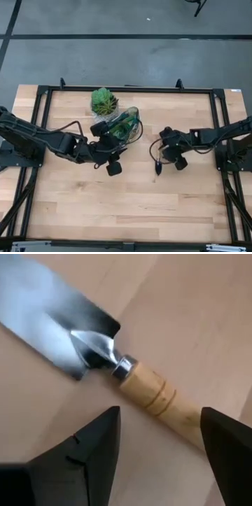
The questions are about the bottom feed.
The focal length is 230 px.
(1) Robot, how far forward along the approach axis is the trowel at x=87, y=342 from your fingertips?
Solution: Ignoring sideways offset, the trowel at x=87, y=342 is ahead of the fingertips along the tool axis by 0.008 m.
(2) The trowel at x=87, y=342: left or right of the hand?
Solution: In this image, the trowel at x=87, y=342 sits on the gripper's left.
